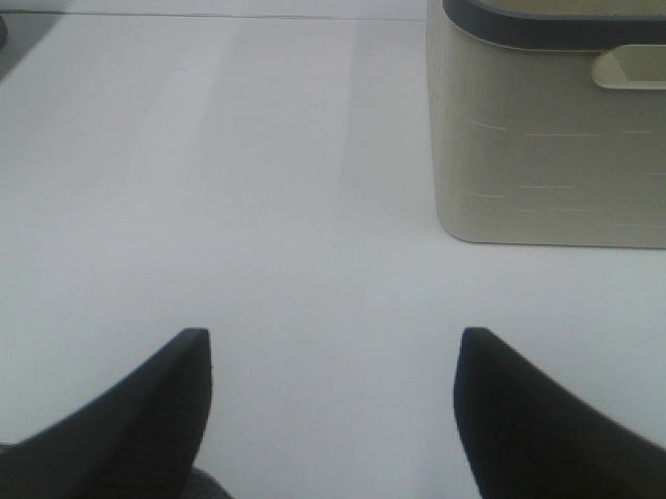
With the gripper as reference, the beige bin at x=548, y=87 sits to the right.
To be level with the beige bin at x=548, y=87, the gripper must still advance 19.9 cm.
